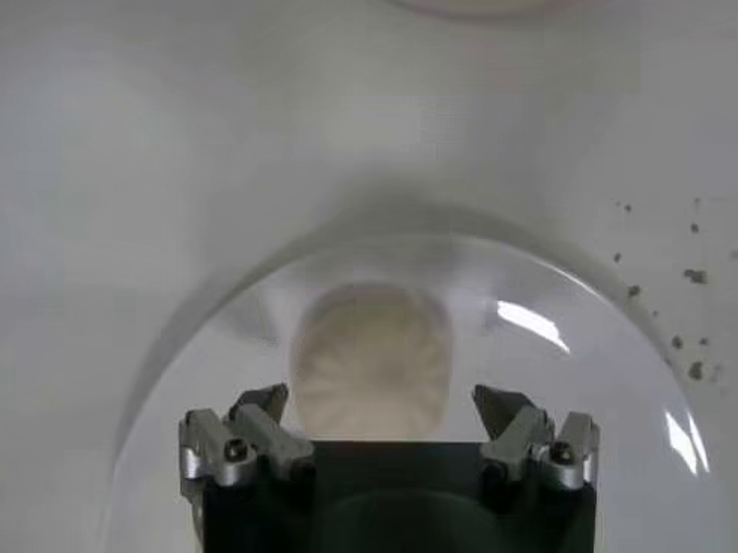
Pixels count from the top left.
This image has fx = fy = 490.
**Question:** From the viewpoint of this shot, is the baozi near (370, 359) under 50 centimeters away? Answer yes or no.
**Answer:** yes

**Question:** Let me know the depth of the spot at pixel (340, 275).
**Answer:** 25.7 centimeters

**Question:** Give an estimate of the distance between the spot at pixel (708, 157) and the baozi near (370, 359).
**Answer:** 24.5 centimeters

